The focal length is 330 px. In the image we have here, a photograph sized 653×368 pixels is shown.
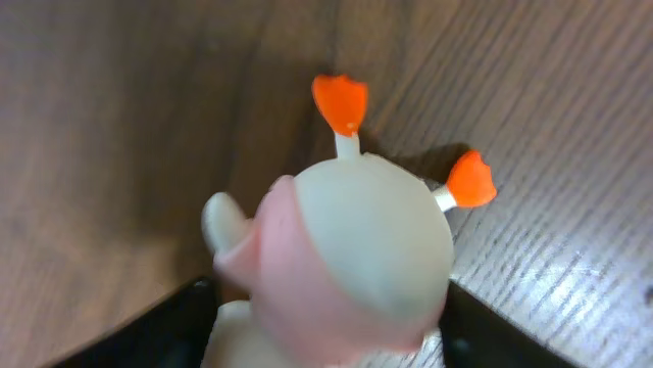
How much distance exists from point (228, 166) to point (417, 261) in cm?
7.2

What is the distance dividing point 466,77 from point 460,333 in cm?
7.3

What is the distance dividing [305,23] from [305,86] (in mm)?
19

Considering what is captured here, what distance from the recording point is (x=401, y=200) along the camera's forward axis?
7.6 cm

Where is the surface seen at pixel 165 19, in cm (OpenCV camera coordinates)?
(-5.2, -5.3, 10.8)

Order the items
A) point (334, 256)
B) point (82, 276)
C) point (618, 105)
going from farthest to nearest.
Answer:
point (82, 276), point (618, 105), point (334, 256)

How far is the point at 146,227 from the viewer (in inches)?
4.85

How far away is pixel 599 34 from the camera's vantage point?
9.5cm

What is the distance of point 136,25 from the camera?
0.358 feet

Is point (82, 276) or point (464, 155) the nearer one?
point (464, 155)

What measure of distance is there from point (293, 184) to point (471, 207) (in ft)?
0.184

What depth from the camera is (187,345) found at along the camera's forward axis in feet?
0.238

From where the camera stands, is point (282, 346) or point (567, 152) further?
point (567, 152)

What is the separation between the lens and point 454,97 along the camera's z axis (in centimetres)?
10.2

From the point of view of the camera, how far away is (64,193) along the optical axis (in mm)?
124

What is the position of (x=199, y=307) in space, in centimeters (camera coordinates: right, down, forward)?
(-3.0, 3.0, 7.9)

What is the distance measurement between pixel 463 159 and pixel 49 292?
16.6cm

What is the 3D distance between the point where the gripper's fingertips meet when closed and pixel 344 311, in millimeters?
25

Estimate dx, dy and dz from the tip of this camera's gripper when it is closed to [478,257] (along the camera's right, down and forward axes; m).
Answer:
(0.052, -0.010, 0.016)

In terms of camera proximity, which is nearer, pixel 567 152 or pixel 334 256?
pixel 334 256

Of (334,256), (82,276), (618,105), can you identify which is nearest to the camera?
(334,256)

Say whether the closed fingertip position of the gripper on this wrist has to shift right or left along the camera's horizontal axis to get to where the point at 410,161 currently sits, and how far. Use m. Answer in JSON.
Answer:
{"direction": "right", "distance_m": 0.028}

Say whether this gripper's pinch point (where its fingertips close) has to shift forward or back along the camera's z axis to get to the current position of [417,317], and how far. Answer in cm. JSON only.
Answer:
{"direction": "back", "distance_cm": 2.1}

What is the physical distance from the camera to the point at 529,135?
10.2 centimetres

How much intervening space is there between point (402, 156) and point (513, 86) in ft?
0.128

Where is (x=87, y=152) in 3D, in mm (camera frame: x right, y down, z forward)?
(-86, -11, 120)

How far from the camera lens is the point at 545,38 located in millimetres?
96
